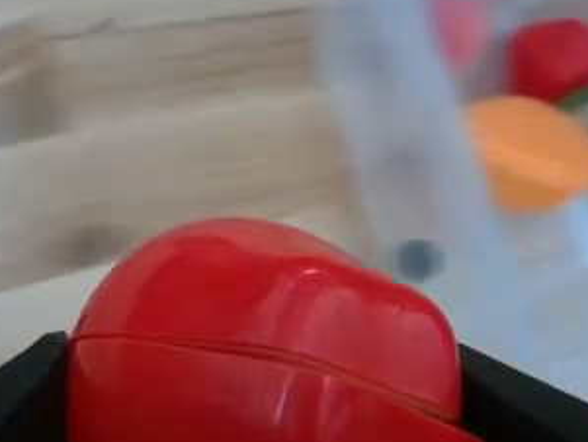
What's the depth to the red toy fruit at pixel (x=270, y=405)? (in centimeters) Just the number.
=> 7.5
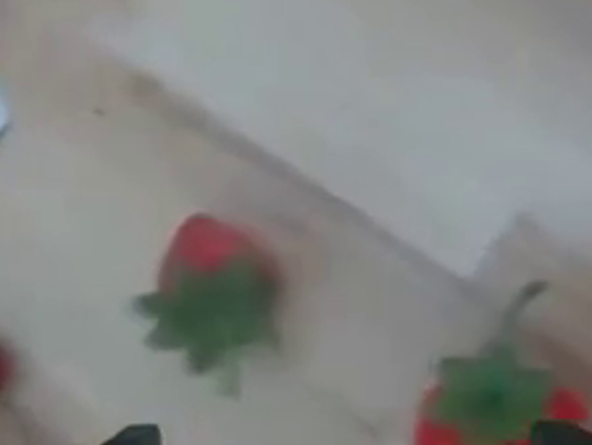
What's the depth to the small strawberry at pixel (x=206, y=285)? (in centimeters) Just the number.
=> 20.5
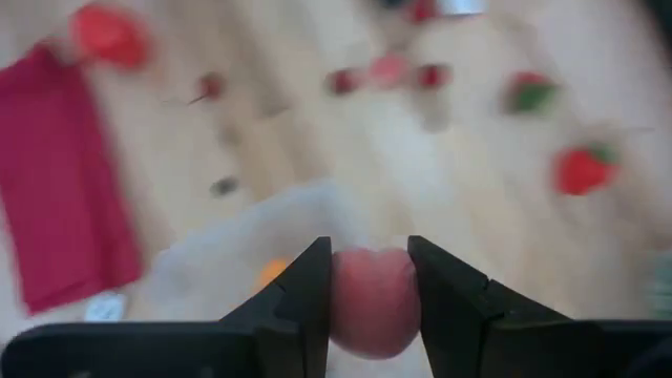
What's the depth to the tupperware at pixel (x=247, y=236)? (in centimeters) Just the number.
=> 32.8
